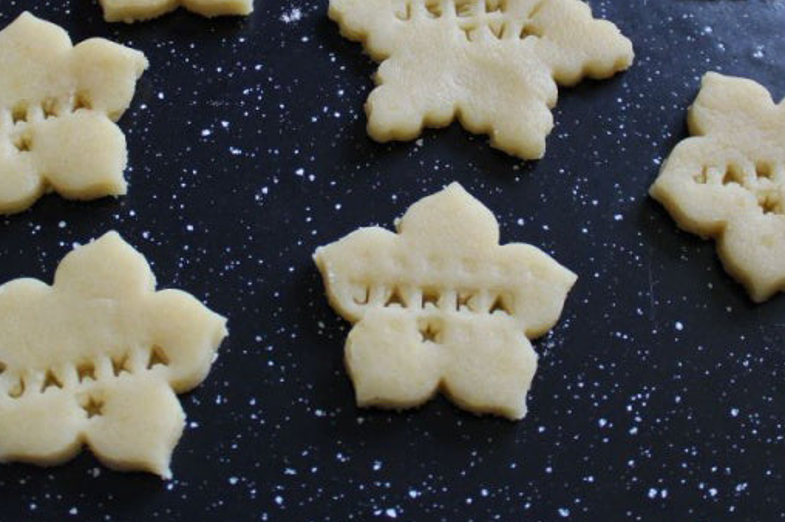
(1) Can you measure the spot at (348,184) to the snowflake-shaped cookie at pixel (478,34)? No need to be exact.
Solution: 47 mm
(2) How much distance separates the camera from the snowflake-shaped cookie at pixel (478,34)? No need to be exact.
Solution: 532 mm
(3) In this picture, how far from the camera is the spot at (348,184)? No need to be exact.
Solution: 512 mm
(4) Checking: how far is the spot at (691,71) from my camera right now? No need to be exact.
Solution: 535 mm
